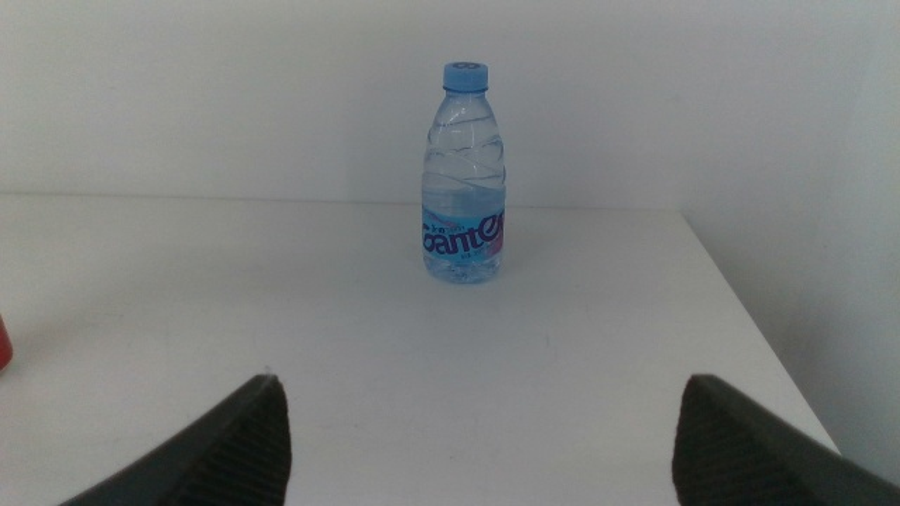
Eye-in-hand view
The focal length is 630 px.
Q: Determine the axial distance between the fingertips and the bottle @ (464, 176). I need it in metres. Format: JSON
A: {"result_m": 0.367}
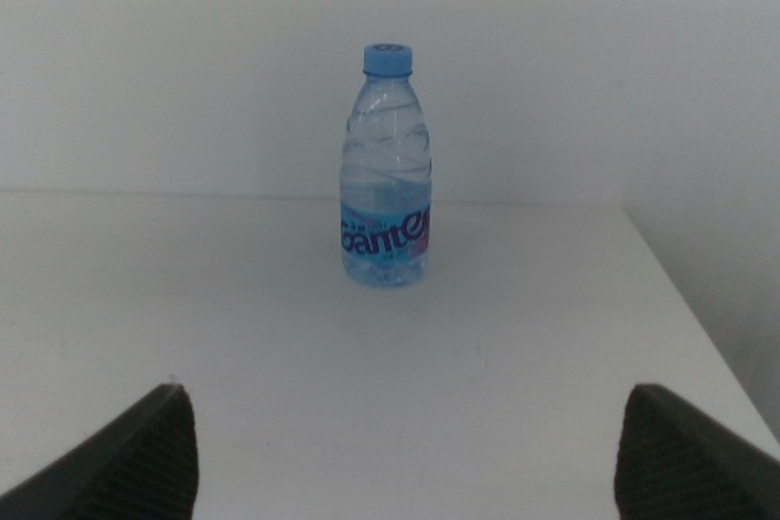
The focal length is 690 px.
Q: Determine the axial distance between the fingertips and the bottle @ (387, 164). I need it in metres. Format: JSON
A: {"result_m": 0.367}
